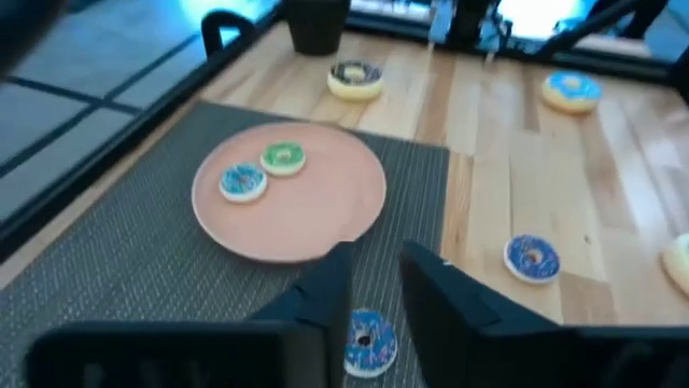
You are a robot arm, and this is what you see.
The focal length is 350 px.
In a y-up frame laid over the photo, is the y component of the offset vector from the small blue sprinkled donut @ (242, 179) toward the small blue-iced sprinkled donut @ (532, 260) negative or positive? negative
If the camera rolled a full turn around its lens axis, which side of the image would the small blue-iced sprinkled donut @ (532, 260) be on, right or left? right
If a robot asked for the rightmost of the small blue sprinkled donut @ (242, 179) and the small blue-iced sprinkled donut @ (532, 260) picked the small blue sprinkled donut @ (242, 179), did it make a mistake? yes
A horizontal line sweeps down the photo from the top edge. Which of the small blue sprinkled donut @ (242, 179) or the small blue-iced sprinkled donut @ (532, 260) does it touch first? the small blue sprinkled donut
